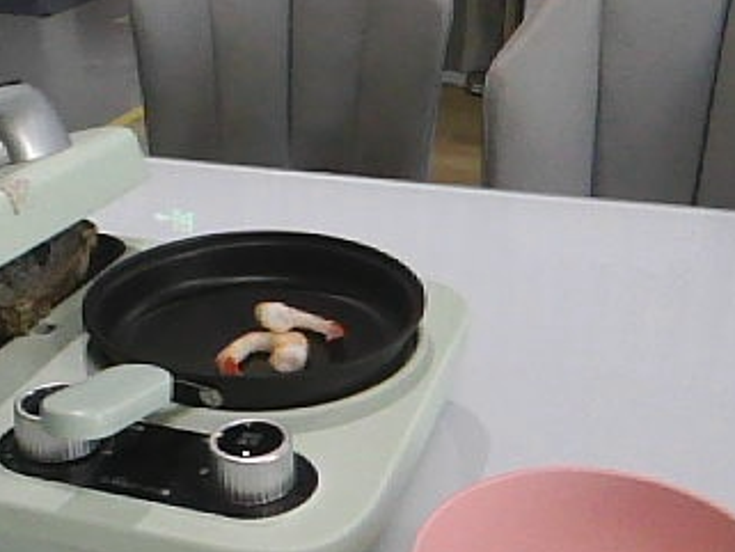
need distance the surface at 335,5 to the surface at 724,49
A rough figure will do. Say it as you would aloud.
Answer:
sixty-eight centimetres
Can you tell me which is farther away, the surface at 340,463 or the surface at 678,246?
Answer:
the surface at 678,246
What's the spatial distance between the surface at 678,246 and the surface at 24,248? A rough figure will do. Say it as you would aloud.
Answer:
forty-eight centimetres
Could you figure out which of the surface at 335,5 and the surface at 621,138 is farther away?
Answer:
the surface at 335,5
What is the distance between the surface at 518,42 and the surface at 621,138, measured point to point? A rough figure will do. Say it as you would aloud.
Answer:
seventeen centimetres
